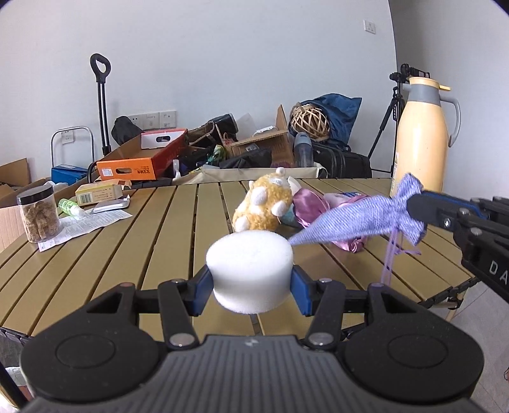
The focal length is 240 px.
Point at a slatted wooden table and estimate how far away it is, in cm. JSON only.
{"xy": [127, 241], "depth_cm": 33.8}
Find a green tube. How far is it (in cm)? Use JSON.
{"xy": [72, 206], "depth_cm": 42.1}
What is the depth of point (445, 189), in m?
1.90
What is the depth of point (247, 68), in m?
1.06
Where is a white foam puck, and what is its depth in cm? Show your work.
Pixel: (250, 265)
Edges: (210, 272), (291, 272)
Span in pixels = 291 − 210 = 81 px
True span ≈ 4.9 cm
Depth = focal length × true span ÷ span in pixels = 240 × 4.9 ÷ 81 = 14.5 cm
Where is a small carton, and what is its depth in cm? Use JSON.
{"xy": [99, 192], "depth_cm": 50.4}
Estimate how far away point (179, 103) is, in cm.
106.4
